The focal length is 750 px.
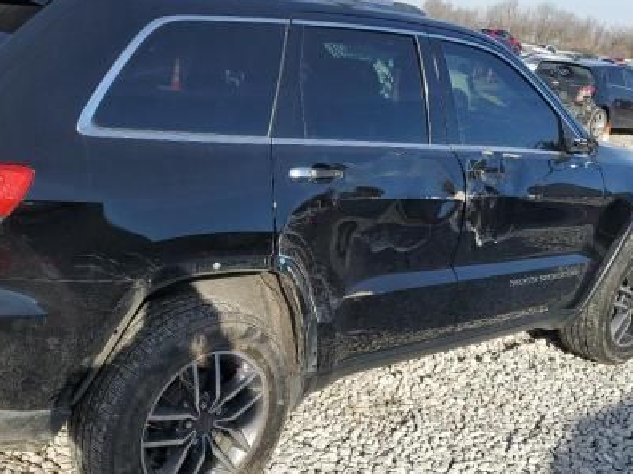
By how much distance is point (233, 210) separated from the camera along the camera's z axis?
8.12 ft

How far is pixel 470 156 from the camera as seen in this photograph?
11.1 feet

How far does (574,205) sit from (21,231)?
113 inches

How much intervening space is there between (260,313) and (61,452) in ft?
3.41

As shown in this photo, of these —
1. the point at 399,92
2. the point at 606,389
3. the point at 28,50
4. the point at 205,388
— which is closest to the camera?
the point at 28,50

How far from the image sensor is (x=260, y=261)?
2576 millimetres

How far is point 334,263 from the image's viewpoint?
2848mm

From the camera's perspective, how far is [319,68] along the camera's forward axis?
2879 mm

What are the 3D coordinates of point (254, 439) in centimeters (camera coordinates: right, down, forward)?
(-23, 75, 275)

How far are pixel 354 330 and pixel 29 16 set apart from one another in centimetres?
168

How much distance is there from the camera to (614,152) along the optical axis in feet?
14.4

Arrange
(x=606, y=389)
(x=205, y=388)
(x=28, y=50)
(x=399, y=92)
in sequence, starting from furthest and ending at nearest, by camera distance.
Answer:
(x=606, y=389) → (x=399, y=92) → (x=205, y=388) → (x=28, y=50)

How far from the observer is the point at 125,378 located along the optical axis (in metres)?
2.34

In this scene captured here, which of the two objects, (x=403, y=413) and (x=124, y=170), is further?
(x=403, y=413)

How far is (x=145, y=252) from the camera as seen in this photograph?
229 cm

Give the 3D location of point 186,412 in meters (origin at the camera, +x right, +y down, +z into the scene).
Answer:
(-0.45, 0.61, 2.57)

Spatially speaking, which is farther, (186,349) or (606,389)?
(606,389)

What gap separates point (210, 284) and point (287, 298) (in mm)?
310

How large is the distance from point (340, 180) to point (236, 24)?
67 cm

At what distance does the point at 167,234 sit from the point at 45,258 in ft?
1.27

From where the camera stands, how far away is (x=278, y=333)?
2771 mm

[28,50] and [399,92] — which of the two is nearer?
[28,50]

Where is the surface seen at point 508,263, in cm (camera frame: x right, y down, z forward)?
(91, 13, 368)
